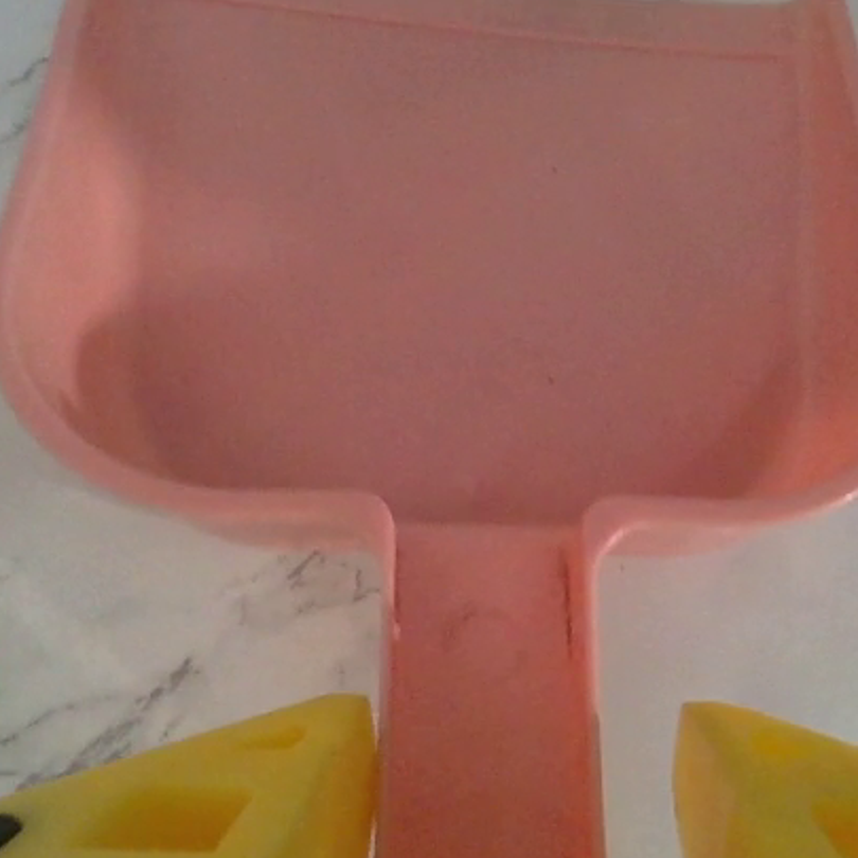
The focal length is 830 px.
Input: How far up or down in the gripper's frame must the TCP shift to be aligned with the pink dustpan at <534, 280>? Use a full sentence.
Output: The gripper's vertical error to the pink dustpan at <534, 280>, expressed in its own frame, is 1.2 in up.
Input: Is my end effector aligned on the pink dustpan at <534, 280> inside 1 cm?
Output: no
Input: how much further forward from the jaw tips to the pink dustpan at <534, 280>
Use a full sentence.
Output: The fingertips would draw even with the pink dustpan at <534, 280> after a forward move of 3.3 in.
